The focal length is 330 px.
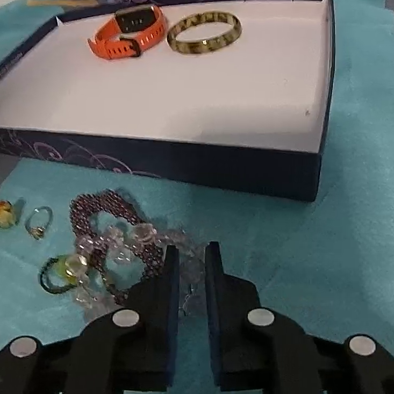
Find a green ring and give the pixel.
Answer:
(60, 273)

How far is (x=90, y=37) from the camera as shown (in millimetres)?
306

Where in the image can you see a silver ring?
(38, 222)

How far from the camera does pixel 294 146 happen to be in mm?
162

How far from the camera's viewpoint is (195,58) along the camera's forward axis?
0.753 ft

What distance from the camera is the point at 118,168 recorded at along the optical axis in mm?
173

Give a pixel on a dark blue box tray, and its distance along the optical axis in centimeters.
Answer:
(198,172), 15.2 centimeters

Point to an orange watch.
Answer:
(129, 33)

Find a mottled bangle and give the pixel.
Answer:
[204,33]

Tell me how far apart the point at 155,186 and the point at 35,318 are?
0.298ft

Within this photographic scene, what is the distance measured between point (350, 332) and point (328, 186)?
0.222 ft

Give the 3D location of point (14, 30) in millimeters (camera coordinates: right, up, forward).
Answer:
(-313, 280, 446)

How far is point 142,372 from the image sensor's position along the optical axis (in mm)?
67

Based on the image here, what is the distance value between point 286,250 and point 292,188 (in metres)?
0.027

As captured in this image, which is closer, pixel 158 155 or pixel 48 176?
pixel 158 155

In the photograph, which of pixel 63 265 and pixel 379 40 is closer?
pixel 63 265

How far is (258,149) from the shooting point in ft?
0.412

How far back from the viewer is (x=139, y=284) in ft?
0.326

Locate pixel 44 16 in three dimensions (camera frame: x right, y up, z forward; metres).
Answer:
(-0.236, 0.275, 0.412)

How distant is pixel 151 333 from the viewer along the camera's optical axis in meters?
0.078

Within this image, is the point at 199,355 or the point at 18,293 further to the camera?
the point at 18,293

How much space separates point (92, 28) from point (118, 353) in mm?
336
